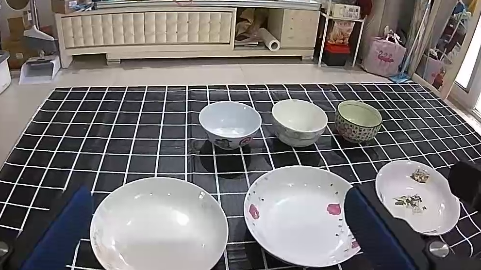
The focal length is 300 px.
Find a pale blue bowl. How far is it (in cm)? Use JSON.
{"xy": [229, 124], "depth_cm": 58.0}
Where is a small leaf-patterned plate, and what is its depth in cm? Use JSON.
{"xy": [417, 197], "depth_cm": 42.3}
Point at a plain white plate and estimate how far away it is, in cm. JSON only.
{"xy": [159, 231], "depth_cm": 37.2}
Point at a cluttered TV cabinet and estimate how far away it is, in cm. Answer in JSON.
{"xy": [183, 24], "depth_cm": 181.0}
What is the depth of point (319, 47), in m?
1.996
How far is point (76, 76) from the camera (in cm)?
171.7
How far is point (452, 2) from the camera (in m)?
1.796
